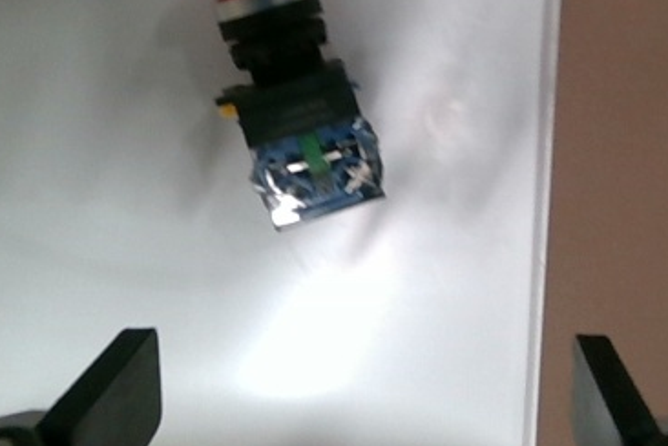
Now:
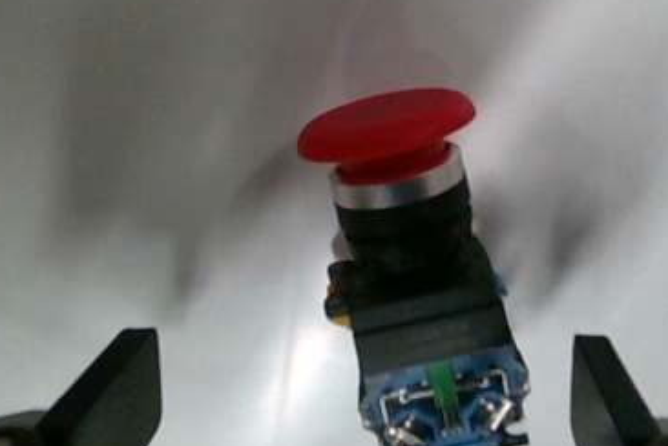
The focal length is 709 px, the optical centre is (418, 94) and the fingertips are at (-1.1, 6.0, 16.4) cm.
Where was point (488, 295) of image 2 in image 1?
[339, 77]
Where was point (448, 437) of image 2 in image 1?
[322, 197]
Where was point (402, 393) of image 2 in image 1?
[282, 165]
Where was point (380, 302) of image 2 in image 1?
[256, 89]
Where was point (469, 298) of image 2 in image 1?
[324, 81]
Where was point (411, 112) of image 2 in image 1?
out of view
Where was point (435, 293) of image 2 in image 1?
[297, 78]
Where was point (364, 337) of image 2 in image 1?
[246, 114]
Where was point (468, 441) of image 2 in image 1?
[337, 198]
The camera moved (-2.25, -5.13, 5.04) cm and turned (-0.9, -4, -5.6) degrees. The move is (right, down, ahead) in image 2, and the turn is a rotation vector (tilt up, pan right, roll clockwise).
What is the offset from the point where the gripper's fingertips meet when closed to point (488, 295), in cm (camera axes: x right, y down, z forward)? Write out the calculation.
Same point in image 1: (339, 77)
Lens distortion: small
With the camera's turn undone = (339, 77) rotated by (0.9, 4, 5.6) degrees = (391, 61)
Disparity in y = 61 - 295 = -234 px
Pixels from centre = 61 - 94 = -33 px
Depth = (focal length × move down - pixels from centre × move ahead) / disparity = (709 × (-5.13) - (-33) × 5.04) / (-234) = (-3637.17 - (-166.32)) / (-234) = -3470.85 / (-234) = 14.8 cm
Right of the camera = (x - centre x) × depth / focal length = (488 - 418) × 14.8 / 709 = 1.5 cm
Down from the camera = (y - centre y) × depth / focal length = (295 - 94) × 14.8 / 709 = 4.2 cm
Offset = (right, down, depth) - fingertips = (1.5, 4.2, 14.8) - (-1.1, 6.0, 16.4) = (2.6, -1.8, -1.6) cm
Is that point where the fingertips would close? no
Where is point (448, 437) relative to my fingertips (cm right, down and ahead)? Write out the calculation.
Same point in image 1: (322, 197)
Lens distortion: small
With the camera's turn undone = (322, 197) rotated by (0.9, 4, 5.6) degrees = (363, 178)
Disparity in y = 178 - 437 = -259 px
Pixels from centre = 178 - 94 = 84 px
Depth = (focal length × move down - pixels from centre × move ahead) / disparity = (709 × (-5.13) - 84 × 5.04) / (-259) = (-3637.17 - 423.36) / (-259) = -4060.53 / (-259) = 15.7 cm
Right of the camera = (x - centre x) × depth / focal length = (448 - 418) × 15.7 / 709 = 0.7 cm
Down from the camera = (y - centre y) × depth / focal length = (437 - 94) × 15.7 / 709 = 7.6 cm
Offset = (right, down, depth) - fingertips = (0.7, 7.6, 15.7) - (-1.1, 6.0, 16.4) = (1.8, 1.6, -0.7) cm
Is that point where the fingertips would close? maybe
